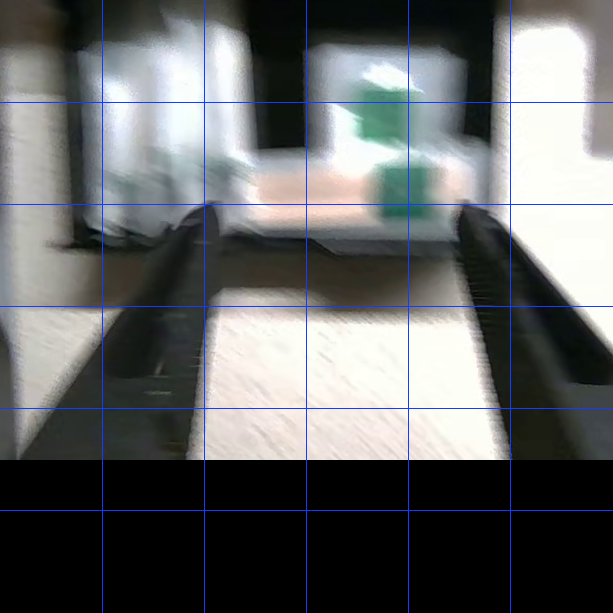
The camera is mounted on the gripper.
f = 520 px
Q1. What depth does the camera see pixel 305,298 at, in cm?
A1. 28.6 centimetres

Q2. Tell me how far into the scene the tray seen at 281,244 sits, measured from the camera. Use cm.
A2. 27.0 centimetres

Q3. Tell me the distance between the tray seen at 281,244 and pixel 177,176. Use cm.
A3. 6.2 centimetres

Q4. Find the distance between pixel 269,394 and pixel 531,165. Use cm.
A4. 18.7 centimetres

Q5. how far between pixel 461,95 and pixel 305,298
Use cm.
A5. 13.1 centimetres

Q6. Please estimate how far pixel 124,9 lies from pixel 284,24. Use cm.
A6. 7.7 centimetres

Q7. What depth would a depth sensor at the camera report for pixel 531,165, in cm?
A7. 27.3 centimetres

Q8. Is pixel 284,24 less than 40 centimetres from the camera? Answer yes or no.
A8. Yes

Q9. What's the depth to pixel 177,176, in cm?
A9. 25.9 centimetres

